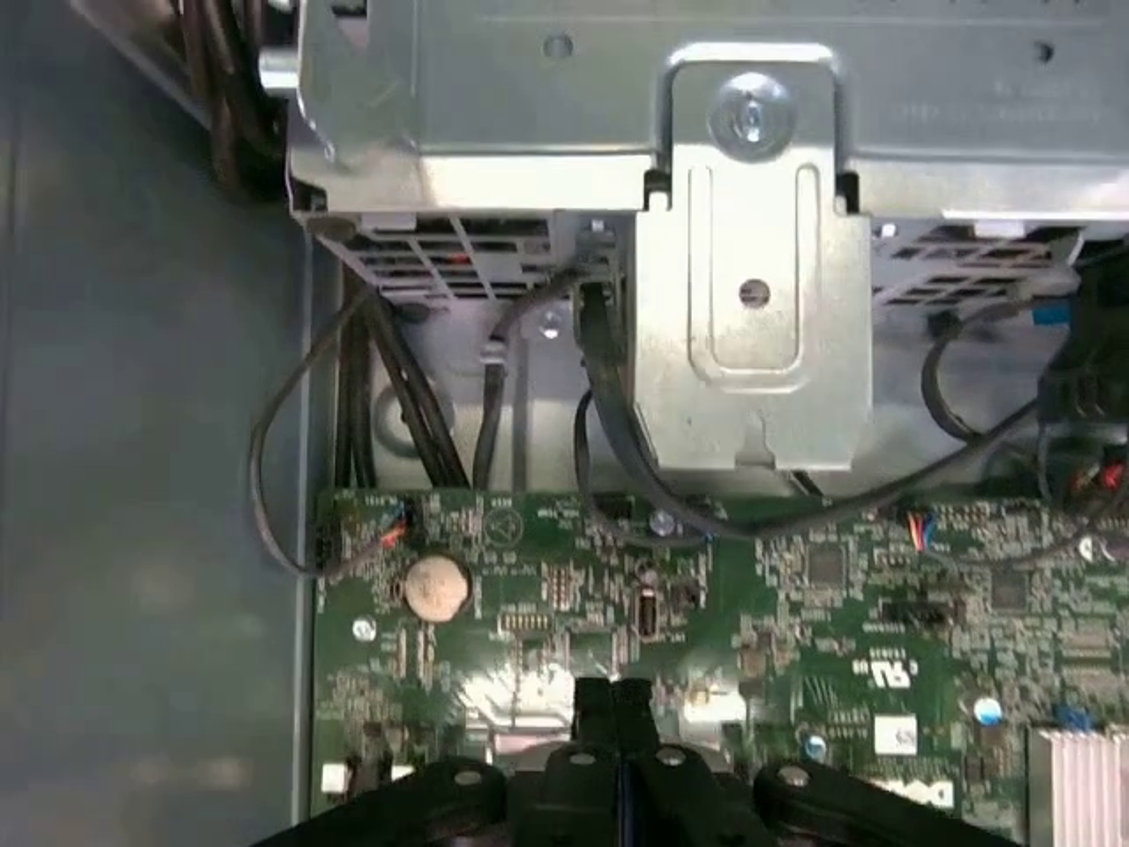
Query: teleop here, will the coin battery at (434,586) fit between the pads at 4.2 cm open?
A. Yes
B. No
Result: A
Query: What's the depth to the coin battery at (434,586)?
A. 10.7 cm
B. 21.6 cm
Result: B
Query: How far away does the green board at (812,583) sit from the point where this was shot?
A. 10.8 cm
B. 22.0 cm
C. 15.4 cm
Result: B
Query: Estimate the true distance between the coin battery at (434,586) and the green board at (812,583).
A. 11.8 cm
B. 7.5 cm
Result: A
